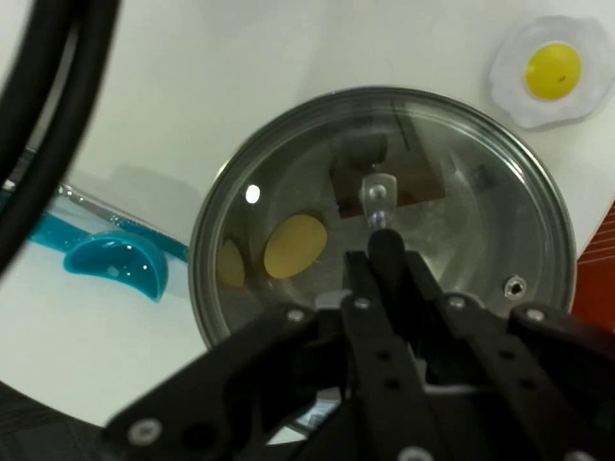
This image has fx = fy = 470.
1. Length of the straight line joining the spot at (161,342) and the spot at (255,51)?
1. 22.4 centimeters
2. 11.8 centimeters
1. 22.4 centimeters
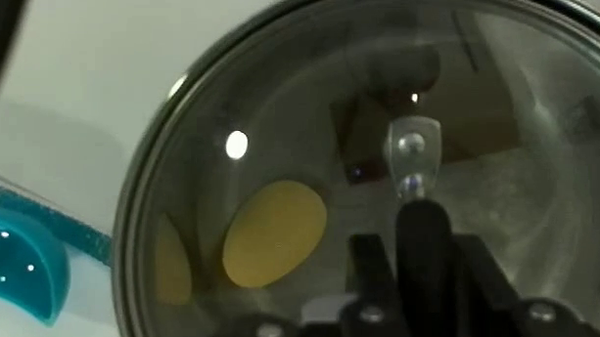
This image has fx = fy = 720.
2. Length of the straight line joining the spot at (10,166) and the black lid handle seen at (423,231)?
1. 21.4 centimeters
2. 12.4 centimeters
1. 21.4 centimeters
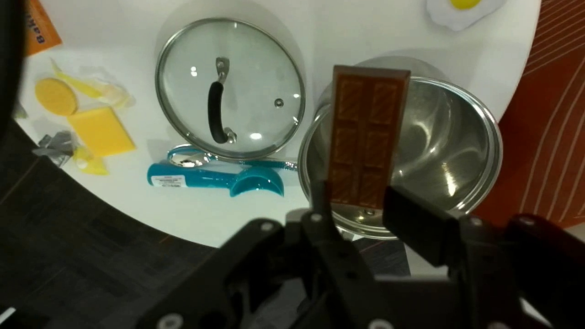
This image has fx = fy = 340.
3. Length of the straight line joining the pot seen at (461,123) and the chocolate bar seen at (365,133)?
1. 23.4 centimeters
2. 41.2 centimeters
1. 23.4 centimeters
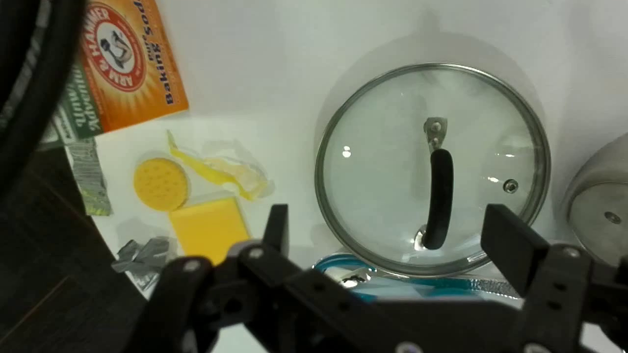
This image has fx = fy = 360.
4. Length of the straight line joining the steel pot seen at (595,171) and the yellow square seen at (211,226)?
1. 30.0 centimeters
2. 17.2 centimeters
1. 30.0 centimeters
